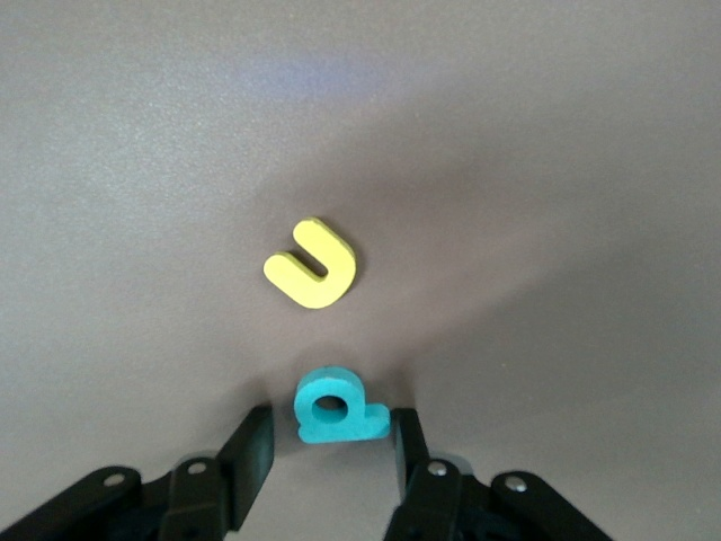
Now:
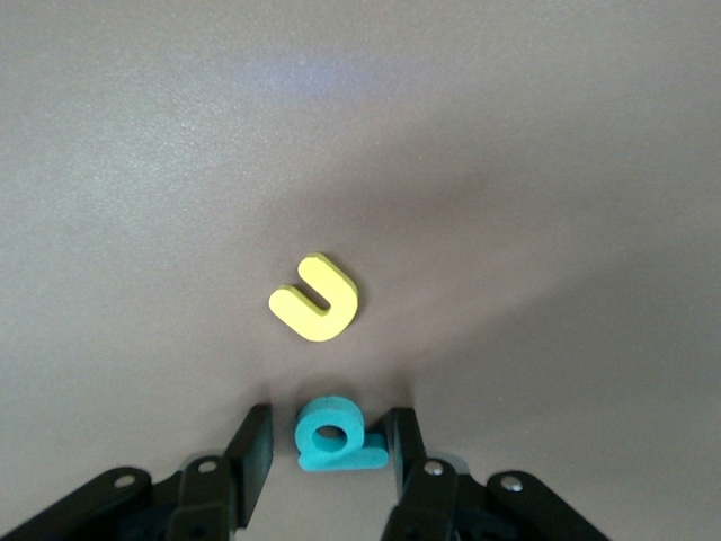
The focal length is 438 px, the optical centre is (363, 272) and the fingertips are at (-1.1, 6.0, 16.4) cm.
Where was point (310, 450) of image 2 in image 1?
[310, 421]
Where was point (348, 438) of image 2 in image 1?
[349, 409]
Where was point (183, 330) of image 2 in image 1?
[175, 302]
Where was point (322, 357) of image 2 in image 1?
[320, 326]
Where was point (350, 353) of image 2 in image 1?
[349, 321]
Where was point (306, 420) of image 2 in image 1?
[306, 391]
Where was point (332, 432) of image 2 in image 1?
[332, 403]
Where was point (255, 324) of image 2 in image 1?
[250, 293]
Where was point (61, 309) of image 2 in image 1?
[48, 282]
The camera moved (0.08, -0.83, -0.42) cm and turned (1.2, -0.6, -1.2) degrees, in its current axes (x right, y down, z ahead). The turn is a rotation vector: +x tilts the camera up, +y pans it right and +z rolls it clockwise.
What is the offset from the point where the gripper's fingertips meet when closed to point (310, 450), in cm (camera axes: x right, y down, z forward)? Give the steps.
In image 1: (310, 421)
Lens distortion: small
Corrected for the turn = (310, 421) rotated by (-1.2, 0.6, 1.2) degrees = (311, 430)
Disparity in y = 430 - 450 = -20 px
Pixels from centre = 430 - 272 = 158 px
Depth = (focal length * move down - pixels from centre * move ahead) / disparity = (438 * (-0.83) - 158 * (-0.42)) / (-20) = (-363.54 - (-66.36)) / (-20) = -297.18 / (-20) = 14.9 cm
Right of the camera = (x - centre x) * depth / focal length = (310 - 363) * 14.9 / 438 = -1.8 cm
Down from the camera = (y - centre y) * depth / focal length = (450 - 272) * 14.9 / 438 = 6.1 cm
Offset = (right, down, depth) - fingertips = (-1.8, 6.1, 14.9) - (-1.1, 6.0, 16.4) = (-0.7, 0.1, -1.5) cm
Between the fingers? yes
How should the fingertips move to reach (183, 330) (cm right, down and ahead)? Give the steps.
In image 1: (175, 302)
Lens distortion: small
Corrected for the turn = (175, 302) rotated by (-1.2, 0.6, 1.2) degrees = (179, 307)
Disparity in y = 307 - 330 = -23 px
Pixels from centre = 307 - 272 = 35 px
Depth = (focal length * move down - pixels from centre * move ahead) / disparity = (438 * (-0.83) - 35 * (-0.42)) / (-23) = (-363.54 - (-14.7)) / (-23) = -348.84 / (-23) = 15.2 cm
Right of the camera = (x - centre x) * depth / focal length = (183 - 363) * 15.2 / 438 = -6.2 cm
Down from the camera = (y - centre y) * depth / focal length = (330 - 272) * 15.2 / 438 = 2.0 cm
Offset = (right, down, depth) - fingertips = (-6.2, 2.0, 15.2) - (-1.1, 6.0, 16.4) = (-5.1, -4.0, -1.2) cm
Between the fingers? no
